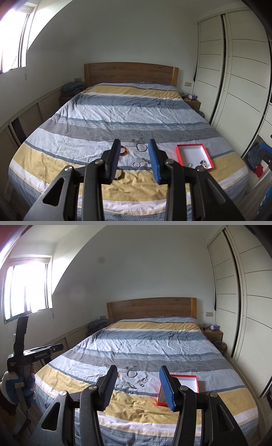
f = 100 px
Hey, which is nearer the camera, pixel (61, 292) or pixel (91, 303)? pixel (61, 292)
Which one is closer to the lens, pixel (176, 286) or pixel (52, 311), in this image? pixel (52, 311)
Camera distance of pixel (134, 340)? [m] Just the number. 1.25
